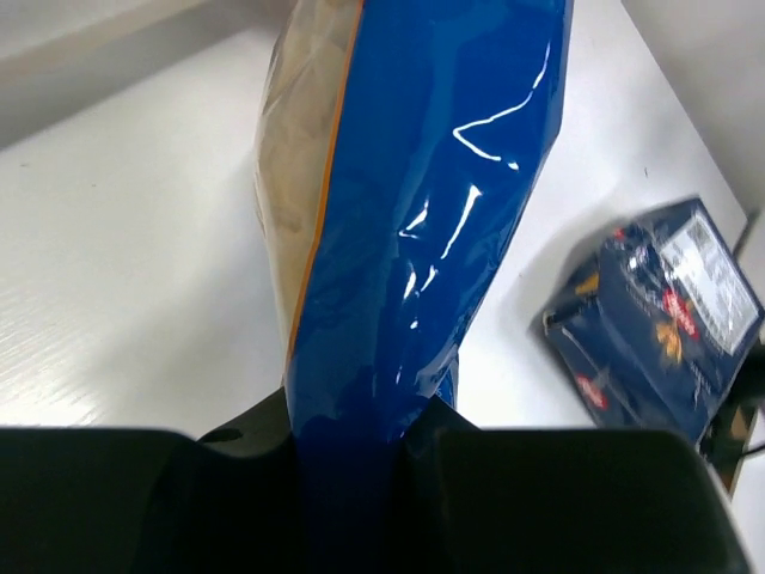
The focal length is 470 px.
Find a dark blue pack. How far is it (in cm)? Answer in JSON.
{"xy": [654, 322], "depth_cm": 37.7}
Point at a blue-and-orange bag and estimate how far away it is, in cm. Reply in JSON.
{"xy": [410, 124], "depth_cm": 7.5}
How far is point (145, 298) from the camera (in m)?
0.257
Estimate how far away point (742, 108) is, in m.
0.596
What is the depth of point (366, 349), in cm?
7.4
